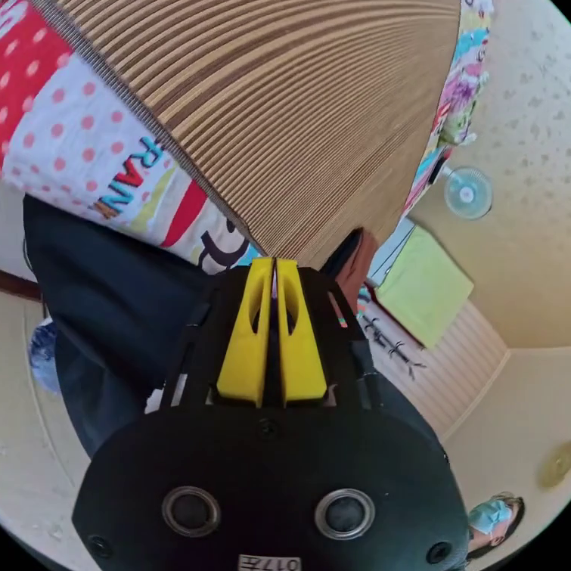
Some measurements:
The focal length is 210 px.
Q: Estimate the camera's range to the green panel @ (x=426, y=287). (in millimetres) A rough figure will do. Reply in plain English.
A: I'd estimate 1849 mm.
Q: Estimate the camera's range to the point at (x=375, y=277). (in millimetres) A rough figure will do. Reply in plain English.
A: I'd estimate 1918 mm.
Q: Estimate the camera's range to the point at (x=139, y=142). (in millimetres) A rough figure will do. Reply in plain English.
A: I'd estimate 109 mm.
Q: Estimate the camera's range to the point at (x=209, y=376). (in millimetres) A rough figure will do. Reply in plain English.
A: I'd estimate 66 mm.
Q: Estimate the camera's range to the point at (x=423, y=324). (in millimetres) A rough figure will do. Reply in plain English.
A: I'd estimate 1868 mm.
